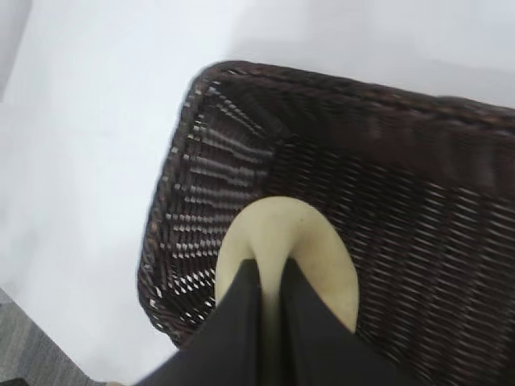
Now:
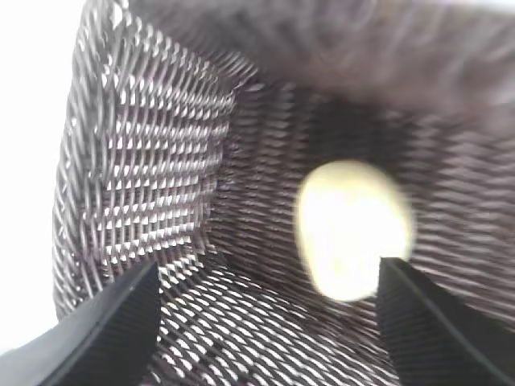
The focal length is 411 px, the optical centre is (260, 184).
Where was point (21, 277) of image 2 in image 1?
[108, 266]
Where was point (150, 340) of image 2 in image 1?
on the gripper
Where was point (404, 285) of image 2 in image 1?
on the gripper
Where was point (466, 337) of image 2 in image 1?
on the gripper
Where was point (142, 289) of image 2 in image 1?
on the gripper
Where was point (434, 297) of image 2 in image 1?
on the gripper
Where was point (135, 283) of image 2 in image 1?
on the gripper
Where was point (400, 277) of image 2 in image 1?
on the gripper
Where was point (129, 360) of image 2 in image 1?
on the gripper
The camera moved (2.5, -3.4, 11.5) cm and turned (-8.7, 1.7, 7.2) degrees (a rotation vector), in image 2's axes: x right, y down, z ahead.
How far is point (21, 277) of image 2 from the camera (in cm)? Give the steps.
Same point in image 1: (108, 266)
Lens distortion: small
Without the rotation = (108, 266) rotated by (8.7, -1.7, -7.2) degrees = (105, 222)
Parallax in x = 105 − 21 = 84 px
Pixels from centre = 105 − 260 = -155 px
Depth = (focal length × move right − pixels from centre × move ahead) ÷ parallax = (411 × 2.5 − (-155) × 11.5) ÷ 84 = (1027.5 − (-1782.5)) ÷ 84 = 2810 ÷ 84 = 33.5 cm
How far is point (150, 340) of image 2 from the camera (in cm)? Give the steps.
Same point in image 1: it moves with the camera, so can't triangulate
Depth ≈ 11.1 cm
